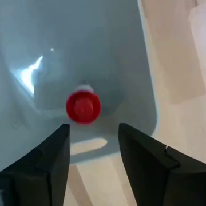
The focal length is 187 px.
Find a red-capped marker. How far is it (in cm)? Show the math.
Pixel: (83, 107)
Endpoints: (66, 106), (100, 106)
Size in pixels = 100 - 66 = 34 px
Actual size ~ 1.7 cm
Depth = focal length * actual size / size in pixels = 187 * 1.7 / 34 = 9.3 cm
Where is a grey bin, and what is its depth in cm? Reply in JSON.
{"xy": [127, 68], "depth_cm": 18.1}
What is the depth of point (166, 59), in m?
0.21
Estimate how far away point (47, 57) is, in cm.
20.4
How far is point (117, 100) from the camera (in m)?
0.21
